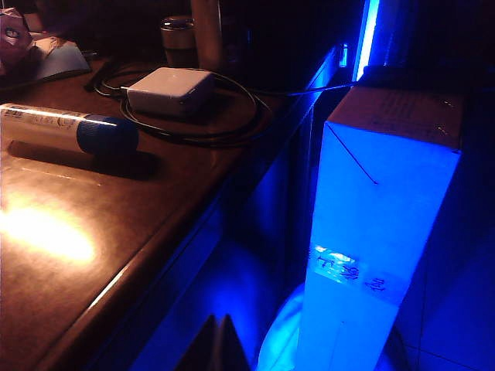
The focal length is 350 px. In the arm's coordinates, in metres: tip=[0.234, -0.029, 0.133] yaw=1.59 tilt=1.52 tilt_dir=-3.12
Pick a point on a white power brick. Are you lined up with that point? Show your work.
White power brick: at (169, 90)
Going straight down, the gripper lands: below the picture
Error right in the picture ≈ -0.096 m
Error up in the picture ≈ 0.336 m
Picture right, in the arm's axes = (cos(yaw), sin(yaw)) = (cos(1.59), sin(1.59)) = (-0.019, 1.000)
Picture up, in the arm's axes = (-sin(yaw), cos(yaw)) = (-1.000, -0.019)
Move = error right × picture right + error up × picture up = -0.096 × (-0.019, 1.000) + 0.336 × (-1.000, -0.019) = (-0.334, -0.102) m
New position = tip + move = (0.234, -0.029) + (-0.334, -0.102) = (-0.100, -0.131) m
Length of the move = √((-0.334)² + (-0.102)²) = 0.349 m
Lined up (within 0.02 m)? 0.349 ≥ 0.02, so no
